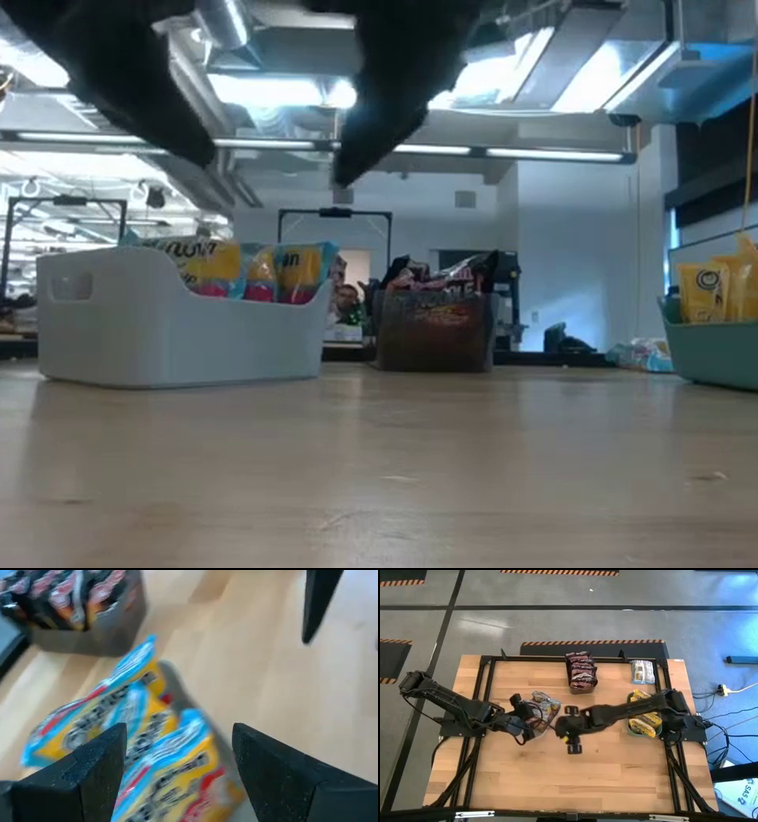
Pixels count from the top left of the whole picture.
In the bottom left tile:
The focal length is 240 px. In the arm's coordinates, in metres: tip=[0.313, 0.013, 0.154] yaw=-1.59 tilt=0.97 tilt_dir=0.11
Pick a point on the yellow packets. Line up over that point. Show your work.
Yellow packets: pixel (131, 729)
Where the gripper would land: (191, 779)
Error right in the picture ≈ -0.044 m
Error up in the picture ≈ 0.037 m
Picture right, in the arm's axes = (cos(yaw), sin(yaw)) = (cos(-1.59), sin(-1.59)) = (-0.019, -1.000)
Picture up, in the arm's axes = (-sin(yaw), cos(yaw)) = (1.000, -0.019)
Move = error right · picture right + error up · picture up = -0.044 · (-0.019, -1.000) + 0.037 · (1.000, -0.019) = (0.038, 0.043) m
Goal = tip + move = (0.313, 0.013) + (0.038, 0.043) = (0.351, 0.056) m
Length of the move = √(0.038² + 0.043²) = 0.057 m
Already lined up (within 0.02 m)? 0.057 ≥ 0.02, so no
